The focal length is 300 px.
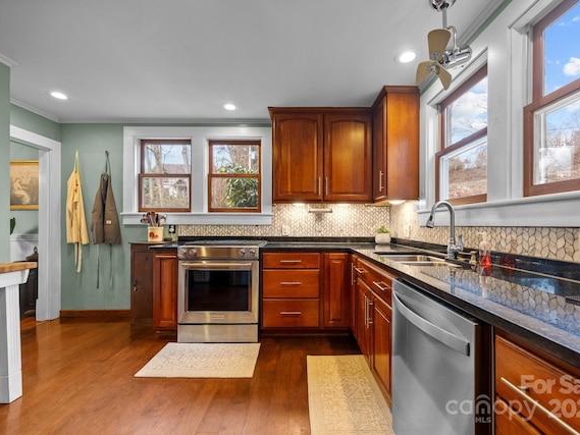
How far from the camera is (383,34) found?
76.8 inches

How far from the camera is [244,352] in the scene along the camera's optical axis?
8.69 ft

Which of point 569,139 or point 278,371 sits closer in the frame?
point 569,139

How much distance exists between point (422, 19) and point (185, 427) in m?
2.76

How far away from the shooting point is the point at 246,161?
3.71 metres

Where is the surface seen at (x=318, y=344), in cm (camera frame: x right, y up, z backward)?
(27, -120, -280)

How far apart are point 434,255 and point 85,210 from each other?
12.8ft

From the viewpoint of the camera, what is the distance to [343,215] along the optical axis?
3533mm

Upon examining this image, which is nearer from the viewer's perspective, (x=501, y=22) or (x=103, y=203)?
(x=501, y=22)

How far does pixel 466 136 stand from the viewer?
2166 millimetres

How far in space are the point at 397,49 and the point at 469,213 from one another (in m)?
1.27

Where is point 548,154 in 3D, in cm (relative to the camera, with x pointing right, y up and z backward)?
(129, 32, -144)

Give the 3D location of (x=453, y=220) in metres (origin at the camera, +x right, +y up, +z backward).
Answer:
(1.09, -0.02, -1.96)

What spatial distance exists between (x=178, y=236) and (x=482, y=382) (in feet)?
11.2

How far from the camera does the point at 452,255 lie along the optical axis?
1936 millimetres

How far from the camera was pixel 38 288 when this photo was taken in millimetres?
3614

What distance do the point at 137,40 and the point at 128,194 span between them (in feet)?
6.69

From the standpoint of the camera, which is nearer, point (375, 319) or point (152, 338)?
point (375, 319)

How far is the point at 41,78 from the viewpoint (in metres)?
2.68

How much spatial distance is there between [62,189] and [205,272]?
2.24m

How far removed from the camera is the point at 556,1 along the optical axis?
1331mm

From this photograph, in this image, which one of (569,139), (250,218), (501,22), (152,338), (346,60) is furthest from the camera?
(250,218)

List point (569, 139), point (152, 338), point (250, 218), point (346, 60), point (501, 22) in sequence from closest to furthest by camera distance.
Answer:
1. point (569, 139)
2. point (501, 22)
3. point (346, 60)
4. point (152, 338)
5. point (250, 218)
